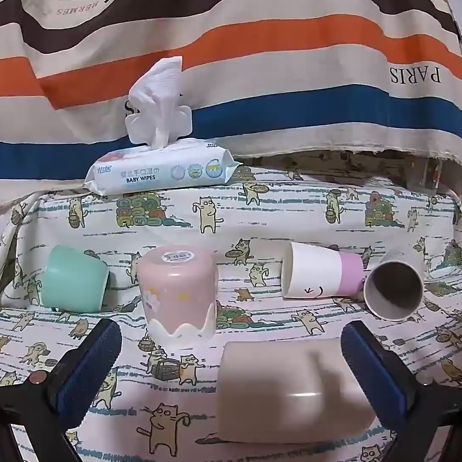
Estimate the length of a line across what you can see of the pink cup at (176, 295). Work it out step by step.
Real span ≈ 7.7 cm
Edges: (142, 298), (216, 293)
Apparent span = √((216 − 142)² + (298 − 293)²) = 74 px
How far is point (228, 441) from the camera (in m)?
0.146
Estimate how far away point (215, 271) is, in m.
0.275
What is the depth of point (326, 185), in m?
0.405
